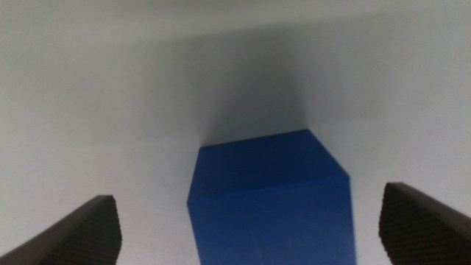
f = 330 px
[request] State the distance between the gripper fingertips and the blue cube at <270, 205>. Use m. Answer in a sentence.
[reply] The straight-line distance between the gripper tips and the blue cube at <270, 205> is 0.022 metres.
